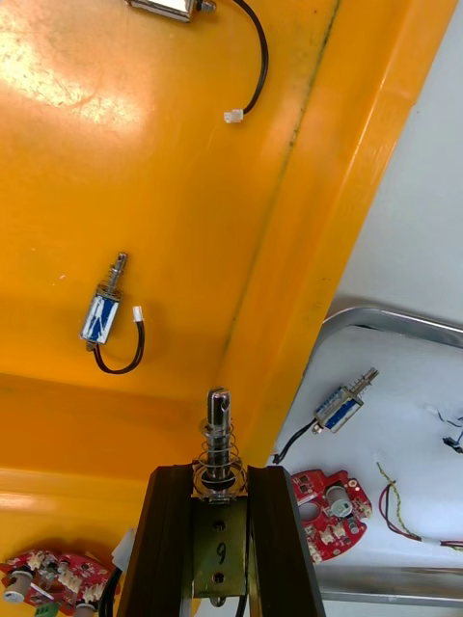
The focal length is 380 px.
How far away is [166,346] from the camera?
237 millimetres

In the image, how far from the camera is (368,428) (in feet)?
0.92

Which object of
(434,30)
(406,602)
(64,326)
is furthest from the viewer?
(406,602)

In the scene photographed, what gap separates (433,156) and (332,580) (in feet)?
1.12

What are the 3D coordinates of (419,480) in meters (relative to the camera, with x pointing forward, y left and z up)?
(0.310, -0.163, -0.150)

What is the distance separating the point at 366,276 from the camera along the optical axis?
0.24 meters

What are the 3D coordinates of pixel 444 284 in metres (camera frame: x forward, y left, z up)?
(0.247, -0.146, 0.009)

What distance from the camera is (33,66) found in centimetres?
17.3

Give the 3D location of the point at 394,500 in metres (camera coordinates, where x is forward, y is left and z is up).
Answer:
(0.315, -0.144, -0.170)

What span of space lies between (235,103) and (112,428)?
190 mm

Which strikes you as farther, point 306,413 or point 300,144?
point 306,413

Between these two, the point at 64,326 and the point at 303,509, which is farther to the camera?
the point at 303,509

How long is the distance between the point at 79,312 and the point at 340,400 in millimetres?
177

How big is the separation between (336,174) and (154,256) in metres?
0.11

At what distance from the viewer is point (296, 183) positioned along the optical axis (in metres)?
0.19

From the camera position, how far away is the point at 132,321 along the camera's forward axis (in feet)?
0.75

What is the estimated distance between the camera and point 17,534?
0.922ft

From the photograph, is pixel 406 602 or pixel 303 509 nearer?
pixel 303 509

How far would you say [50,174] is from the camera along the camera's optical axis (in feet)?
0.63

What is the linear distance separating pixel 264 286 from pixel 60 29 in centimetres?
15.4

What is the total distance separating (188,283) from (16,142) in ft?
0.37

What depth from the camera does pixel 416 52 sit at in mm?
131

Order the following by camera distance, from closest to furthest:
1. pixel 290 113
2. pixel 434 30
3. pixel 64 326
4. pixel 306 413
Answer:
pixel 434 30 → pixel 290 113 → pixel 64 326 → pixel 306 413
